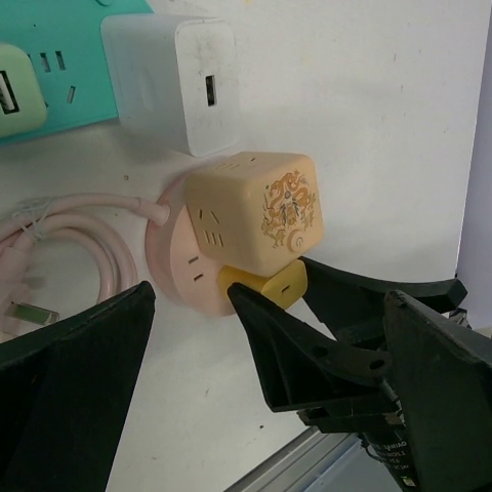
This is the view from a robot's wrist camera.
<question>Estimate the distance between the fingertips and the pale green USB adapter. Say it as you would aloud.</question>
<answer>Eleven centimetres.</answer>
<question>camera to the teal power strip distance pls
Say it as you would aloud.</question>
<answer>Seventeen centimetres.</answer>
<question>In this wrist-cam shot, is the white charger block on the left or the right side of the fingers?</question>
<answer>Left.</answer>
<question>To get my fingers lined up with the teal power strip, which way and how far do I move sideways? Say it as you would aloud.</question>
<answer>Nine centimetres to the left.</answer>
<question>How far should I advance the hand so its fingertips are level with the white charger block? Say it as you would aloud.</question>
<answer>Seven centimetres.</answer>
